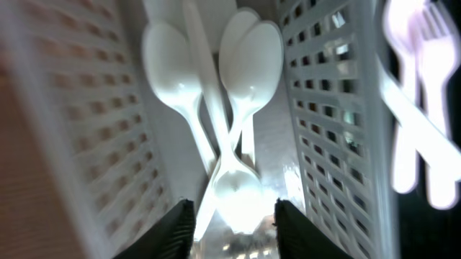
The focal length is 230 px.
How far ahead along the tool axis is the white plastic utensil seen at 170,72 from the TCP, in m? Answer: 0.095
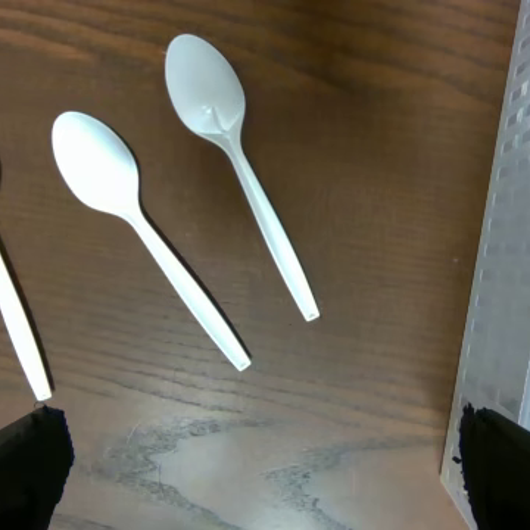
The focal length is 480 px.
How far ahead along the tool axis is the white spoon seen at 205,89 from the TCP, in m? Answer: 0.200
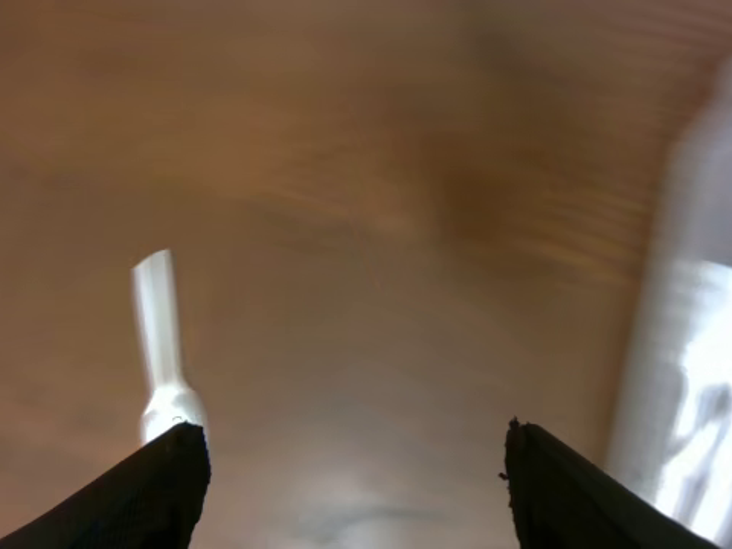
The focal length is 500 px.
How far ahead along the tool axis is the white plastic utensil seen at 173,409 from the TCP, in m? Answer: 0.219
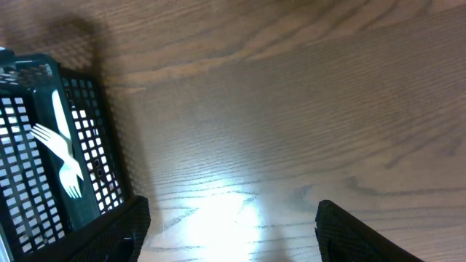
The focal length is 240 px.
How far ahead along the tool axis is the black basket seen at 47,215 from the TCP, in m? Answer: 0.172
